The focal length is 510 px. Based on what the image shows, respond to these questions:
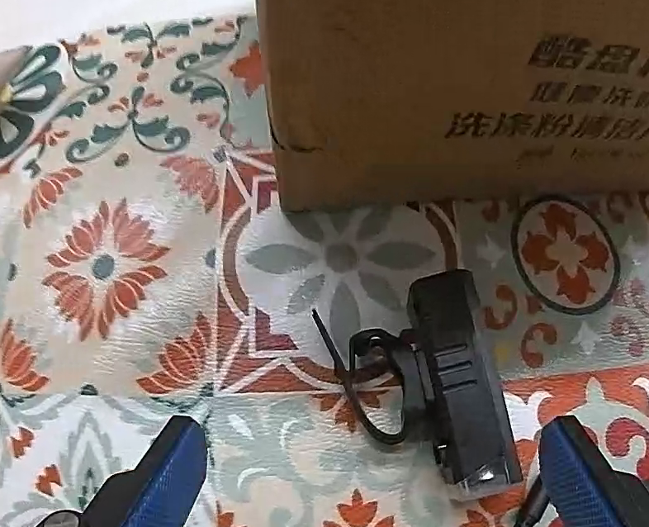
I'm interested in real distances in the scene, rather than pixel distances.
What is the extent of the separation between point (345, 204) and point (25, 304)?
0.439ft

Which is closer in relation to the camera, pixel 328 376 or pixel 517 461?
pixel 517 461

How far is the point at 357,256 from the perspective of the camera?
0.616 feet

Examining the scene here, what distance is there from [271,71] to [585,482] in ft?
0.381

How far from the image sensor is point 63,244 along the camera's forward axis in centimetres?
18.9

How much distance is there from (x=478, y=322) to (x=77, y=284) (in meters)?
0.148

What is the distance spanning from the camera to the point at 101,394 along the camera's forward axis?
165 mm

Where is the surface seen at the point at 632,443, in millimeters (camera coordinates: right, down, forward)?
(115, 67, 158)

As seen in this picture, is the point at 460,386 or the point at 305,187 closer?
the point at 460,386

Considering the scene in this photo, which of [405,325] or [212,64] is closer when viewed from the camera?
[405,325]

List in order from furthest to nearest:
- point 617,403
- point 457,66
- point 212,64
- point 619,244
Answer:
point 212,64 → point 619,244 → point 617,403 → point 457,66

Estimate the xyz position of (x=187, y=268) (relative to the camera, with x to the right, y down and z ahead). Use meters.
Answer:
(-0.051, 0.002, 0.184)

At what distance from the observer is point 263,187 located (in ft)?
0.652

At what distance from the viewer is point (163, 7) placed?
0.819 feet

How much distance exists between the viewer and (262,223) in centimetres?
19.2

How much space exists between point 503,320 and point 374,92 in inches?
3.86

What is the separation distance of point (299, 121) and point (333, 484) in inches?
4.44

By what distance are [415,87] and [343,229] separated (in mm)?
74

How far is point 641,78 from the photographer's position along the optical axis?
0.124m

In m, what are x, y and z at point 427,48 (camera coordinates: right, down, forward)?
(0.024, -0.053, 0.114)

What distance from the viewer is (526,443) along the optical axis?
6.27 inches

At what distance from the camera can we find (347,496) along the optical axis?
0.153 meters

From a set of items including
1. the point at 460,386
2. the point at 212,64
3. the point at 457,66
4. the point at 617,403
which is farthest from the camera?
the point at 212,64
